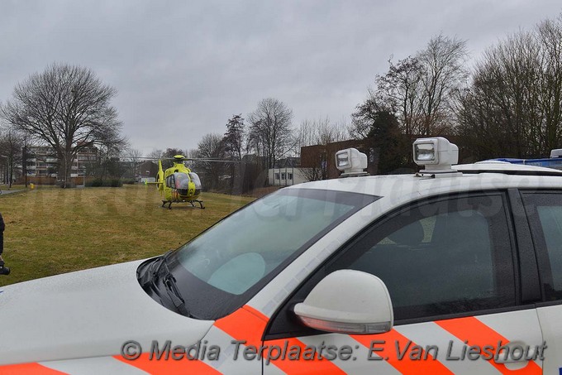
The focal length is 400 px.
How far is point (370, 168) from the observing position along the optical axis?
3027 centimetres

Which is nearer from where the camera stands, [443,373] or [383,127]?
[443,373]

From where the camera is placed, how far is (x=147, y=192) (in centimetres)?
3556

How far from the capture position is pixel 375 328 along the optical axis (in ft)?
4.31

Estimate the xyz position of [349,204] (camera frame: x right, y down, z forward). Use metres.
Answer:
(0.31, 0.08, 1.83)

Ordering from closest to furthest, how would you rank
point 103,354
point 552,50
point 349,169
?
point 103,354 < point 349,169 < point 552,50

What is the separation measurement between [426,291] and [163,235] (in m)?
13.0

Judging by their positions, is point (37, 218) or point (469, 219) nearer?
point (469, 219)

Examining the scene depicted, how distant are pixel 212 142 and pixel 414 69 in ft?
113

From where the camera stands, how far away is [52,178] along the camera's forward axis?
6009 cm

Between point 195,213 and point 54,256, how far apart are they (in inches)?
475

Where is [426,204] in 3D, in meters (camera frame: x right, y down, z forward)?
(0.63, 0.08, 1.74)

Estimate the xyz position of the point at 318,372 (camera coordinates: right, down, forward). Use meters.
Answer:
(0.13, 0.63, 1.37)

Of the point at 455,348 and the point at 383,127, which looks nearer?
the point at 455,348

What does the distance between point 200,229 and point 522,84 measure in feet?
58.6

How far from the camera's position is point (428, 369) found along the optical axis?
1.48 m

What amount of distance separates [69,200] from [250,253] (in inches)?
1035

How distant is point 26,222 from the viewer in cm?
1536

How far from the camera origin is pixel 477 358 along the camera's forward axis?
60.9 inches

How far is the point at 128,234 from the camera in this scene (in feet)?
44.2

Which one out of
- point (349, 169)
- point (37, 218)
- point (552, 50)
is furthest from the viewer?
point (552, 50)

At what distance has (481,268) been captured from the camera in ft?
5.78

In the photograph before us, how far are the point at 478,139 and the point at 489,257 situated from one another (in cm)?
2417
